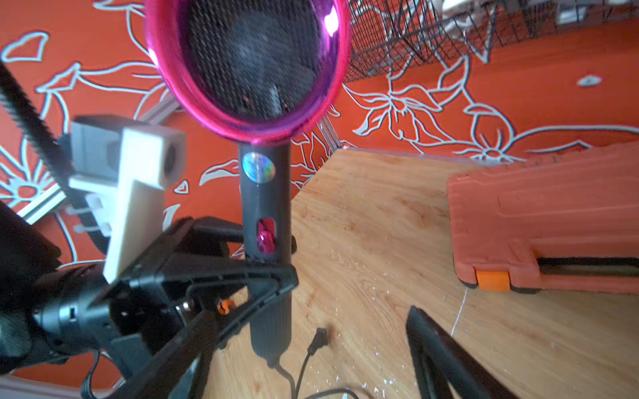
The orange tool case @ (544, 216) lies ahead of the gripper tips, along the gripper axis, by 0.19 m.
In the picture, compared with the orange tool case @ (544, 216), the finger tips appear lower.
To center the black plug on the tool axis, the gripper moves 0.01 m to the right and 0.31 m down.
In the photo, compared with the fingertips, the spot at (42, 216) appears higher.
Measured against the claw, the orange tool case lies right.
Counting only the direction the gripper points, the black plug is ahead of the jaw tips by 0.19 m.
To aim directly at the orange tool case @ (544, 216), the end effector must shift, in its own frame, down.
